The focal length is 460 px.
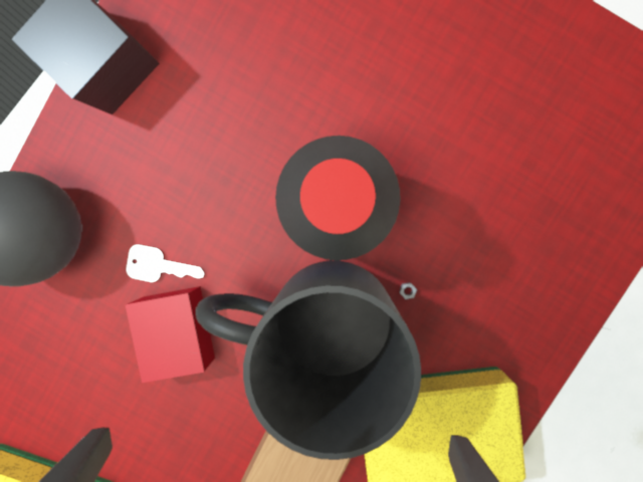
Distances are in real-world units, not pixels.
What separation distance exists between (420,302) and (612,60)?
0.649ft

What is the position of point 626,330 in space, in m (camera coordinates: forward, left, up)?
(0.308, -0.203, -0.060)

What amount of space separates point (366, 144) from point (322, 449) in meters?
0.145

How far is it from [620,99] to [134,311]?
0.338 metres

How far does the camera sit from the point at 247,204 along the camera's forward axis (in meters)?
0.310

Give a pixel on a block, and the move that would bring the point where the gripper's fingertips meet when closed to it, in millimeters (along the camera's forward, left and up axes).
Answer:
(169, 334), offset (163, 84, -4)

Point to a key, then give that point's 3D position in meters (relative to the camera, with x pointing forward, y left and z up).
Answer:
[156,264], at (0.312, 0.111, -0.016)

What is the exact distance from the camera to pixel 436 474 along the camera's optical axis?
28.5cm

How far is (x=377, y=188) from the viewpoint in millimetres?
205

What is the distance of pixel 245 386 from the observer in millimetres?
212

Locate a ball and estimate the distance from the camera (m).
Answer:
[35, 229], 0.258 m

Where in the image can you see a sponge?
(447, 413)

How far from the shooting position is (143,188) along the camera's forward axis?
0.312 metres

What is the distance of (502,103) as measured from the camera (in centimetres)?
30.0

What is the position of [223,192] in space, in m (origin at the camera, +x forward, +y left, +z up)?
(0.310, 0.066, 0.033)

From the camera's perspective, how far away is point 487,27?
29.7 centimetres

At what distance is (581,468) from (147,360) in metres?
0.299

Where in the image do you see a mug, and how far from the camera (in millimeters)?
(324, 360), 312 millimeters

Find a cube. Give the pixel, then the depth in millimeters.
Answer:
[85, 52], 260 millimeters

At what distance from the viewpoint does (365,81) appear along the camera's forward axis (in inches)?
11.90

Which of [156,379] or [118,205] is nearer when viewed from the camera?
[156,379]
